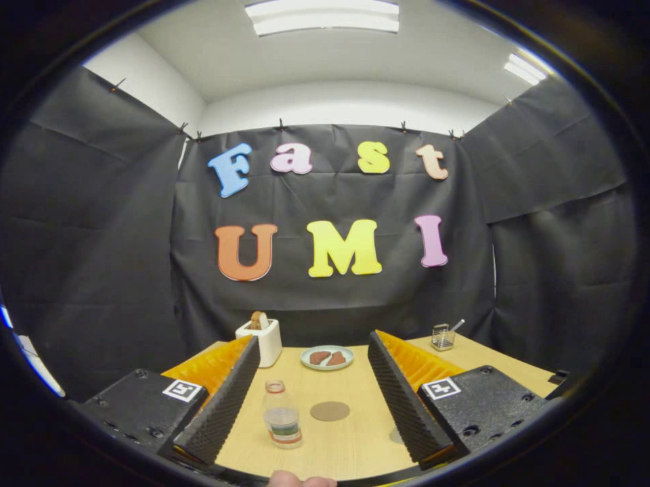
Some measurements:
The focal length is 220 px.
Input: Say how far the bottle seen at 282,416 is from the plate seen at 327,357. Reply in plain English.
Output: approx 20.8 inches
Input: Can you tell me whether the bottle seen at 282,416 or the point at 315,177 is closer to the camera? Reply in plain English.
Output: The bottle seen at 282,416 is closer to the camera.
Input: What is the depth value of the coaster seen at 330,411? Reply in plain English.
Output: Somewhere near 15.5 inches.
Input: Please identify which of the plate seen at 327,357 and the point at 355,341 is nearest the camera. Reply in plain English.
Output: The plate seen at 327,357, by the look of it.
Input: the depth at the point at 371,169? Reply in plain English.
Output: I'd say 48.8 inches.
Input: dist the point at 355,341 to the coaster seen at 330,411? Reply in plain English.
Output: About 22.3 inches.
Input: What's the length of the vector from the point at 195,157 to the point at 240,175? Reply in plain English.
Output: Around 15.5 inches, point to point.
